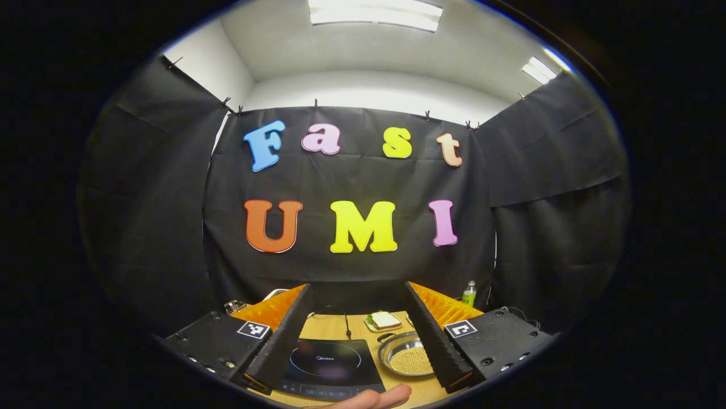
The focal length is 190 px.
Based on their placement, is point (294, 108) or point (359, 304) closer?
point (359, 304)

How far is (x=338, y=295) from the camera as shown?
2.760ft

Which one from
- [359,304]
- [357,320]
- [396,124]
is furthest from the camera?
[396,124]

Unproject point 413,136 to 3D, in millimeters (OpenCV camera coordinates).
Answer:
(368, -560, 1133)

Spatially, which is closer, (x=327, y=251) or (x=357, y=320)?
(x=357, y=320)

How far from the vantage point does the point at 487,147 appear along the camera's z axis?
1.04m

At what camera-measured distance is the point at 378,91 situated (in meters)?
1.71

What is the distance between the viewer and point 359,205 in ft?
3.21

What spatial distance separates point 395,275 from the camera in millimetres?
890

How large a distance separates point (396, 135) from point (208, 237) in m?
1.37

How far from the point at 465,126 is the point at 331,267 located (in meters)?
1.53

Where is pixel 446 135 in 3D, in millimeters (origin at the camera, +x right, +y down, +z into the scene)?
(624, -594, 1125)

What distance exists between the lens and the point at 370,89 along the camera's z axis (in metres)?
1.71

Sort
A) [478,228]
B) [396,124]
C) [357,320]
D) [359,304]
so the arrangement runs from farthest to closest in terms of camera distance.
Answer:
[396,124], [478,228], [359,304], [357,320]

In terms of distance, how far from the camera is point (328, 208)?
95.3 centimetres

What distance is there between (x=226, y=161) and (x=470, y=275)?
1.72 m

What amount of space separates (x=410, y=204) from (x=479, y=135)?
0.93 m

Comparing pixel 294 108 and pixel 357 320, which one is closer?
pixel 357 320

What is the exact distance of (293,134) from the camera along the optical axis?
1.02 m

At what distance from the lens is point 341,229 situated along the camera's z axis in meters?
0.93

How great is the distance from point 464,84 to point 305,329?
3372mm

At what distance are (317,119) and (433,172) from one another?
33.79 inches

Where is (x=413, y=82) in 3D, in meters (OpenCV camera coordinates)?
(0.686, -1.846, 1.763)
